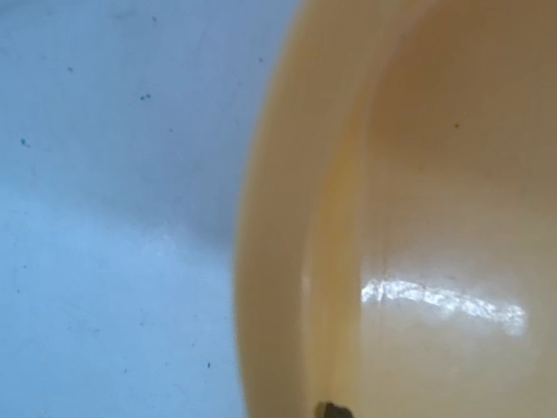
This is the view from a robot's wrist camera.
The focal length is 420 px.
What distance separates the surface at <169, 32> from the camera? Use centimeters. approx. 8.6 cm
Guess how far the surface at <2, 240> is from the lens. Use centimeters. approx. 11.1 cm
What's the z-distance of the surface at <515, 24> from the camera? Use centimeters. approx. 7.9 cm
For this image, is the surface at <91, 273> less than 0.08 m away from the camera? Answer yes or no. no
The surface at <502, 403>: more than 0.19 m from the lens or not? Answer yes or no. no
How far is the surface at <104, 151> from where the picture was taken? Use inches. approx. 3.9 in
